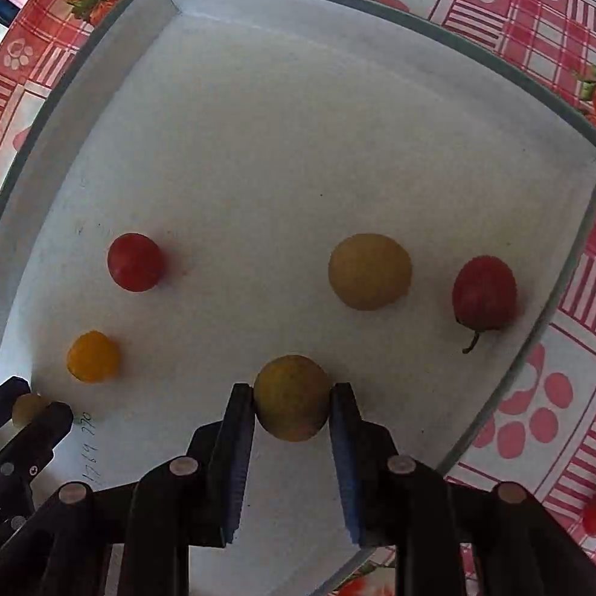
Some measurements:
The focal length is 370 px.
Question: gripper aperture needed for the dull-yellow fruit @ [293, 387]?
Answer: It measures about 0.023 m.

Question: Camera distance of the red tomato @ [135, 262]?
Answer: About 0.124 m.

